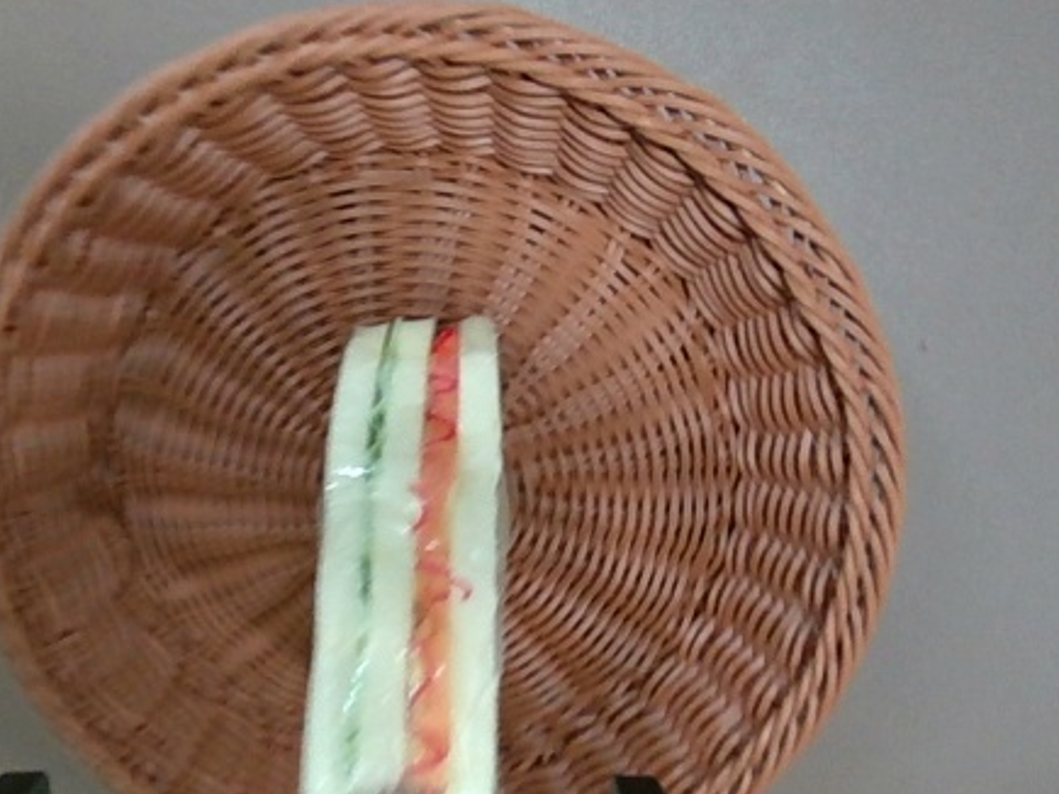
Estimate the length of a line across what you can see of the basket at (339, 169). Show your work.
Real size ≈ 28.8 cm
Opposite edges: (9, 655), (846, 254)
Apparent size = √((846 − 9)² + (655 − 254)²) = 928 px
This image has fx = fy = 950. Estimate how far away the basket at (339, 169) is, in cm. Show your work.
Distance = focal length × real size ÷ apparent size = 950 × 28.8 ÷ 928 = 29.5 cm
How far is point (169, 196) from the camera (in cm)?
28.9
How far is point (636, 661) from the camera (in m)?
0.337
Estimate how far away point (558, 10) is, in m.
0.286
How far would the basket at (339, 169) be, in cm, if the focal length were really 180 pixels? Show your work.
Distance = focal length × real size ÷ apparent size = 180 × 28.8 ÷ 928 = 5.6 cm
